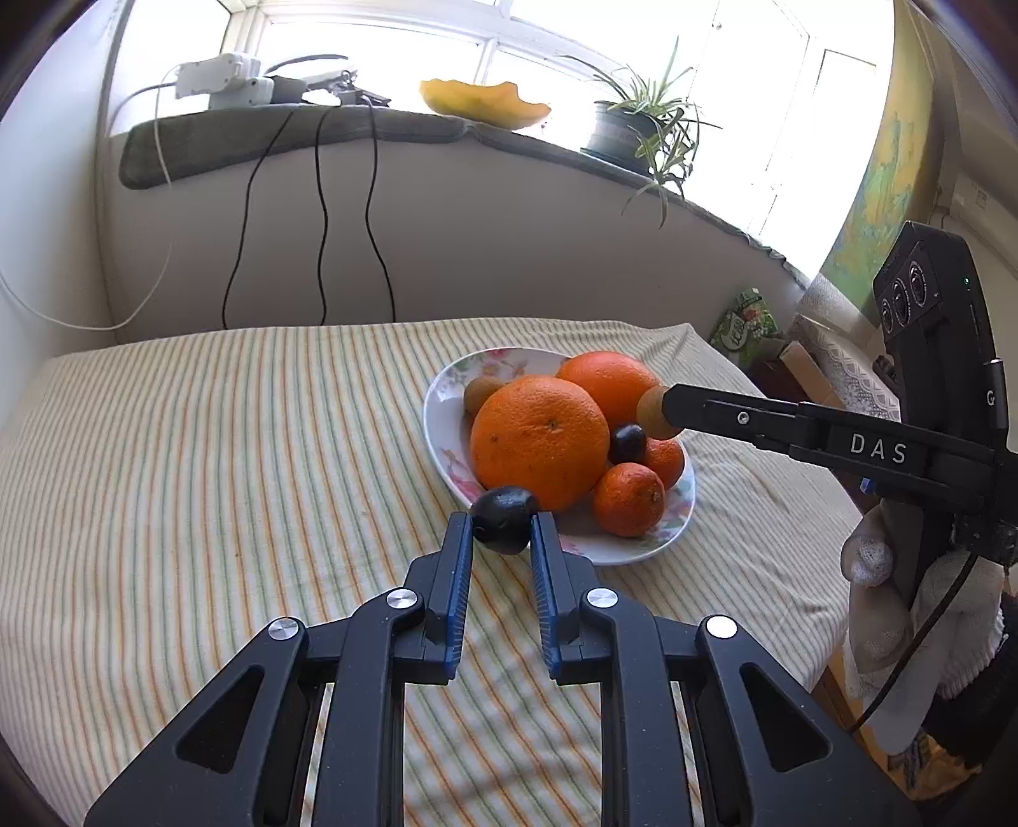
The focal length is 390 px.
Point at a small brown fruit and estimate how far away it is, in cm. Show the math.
Location: (652, 420)
Edge pixels: (647, 390), (664, 440)
Span in the image = sqrt((664 - 647)**2 + (440 - 390)**2) = 53 px
True span ~ 2.5 cm
Distance from the camera = focal length * true span / span in the image = 390 * 2.5 / 53 = 18.4 cm
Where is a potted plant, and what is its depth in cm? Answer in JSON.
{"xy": [648, 130], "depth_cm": 42.1}
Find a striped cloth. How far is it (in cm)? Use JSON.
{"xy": [207, 486], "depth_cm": 17.0}
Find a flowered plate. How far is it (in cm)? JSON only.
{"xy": [446, 429], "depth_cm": 22.1}
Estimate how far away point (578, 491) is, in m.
0.191
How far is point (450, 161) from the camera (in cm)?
38.9
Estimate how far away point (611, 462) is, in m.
0.210
